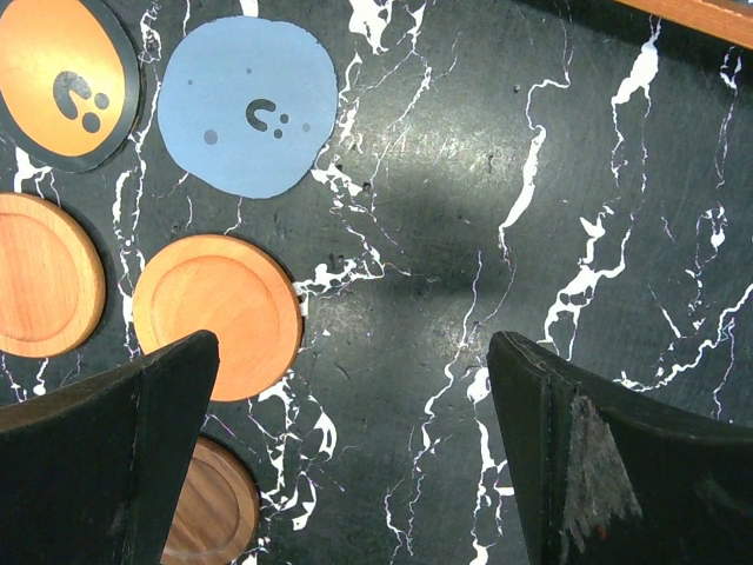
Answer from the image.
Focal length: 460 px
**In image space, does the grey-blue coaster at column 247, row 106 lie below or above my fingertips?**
The grey-blue coaster at column 247, row 106 appears above the fingertips in the photo.

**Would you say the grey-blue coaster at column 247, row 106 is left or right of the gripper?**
For the grey-blue coaster at column 247, row 106, it's left.

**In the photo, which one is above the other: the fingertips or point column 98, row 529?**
The fingertips appear above point column 98, row 529 in the photo.

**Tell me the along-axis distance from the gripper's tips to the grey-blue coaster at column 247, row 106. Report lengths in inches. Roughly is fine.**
About 5 inches along the axis.

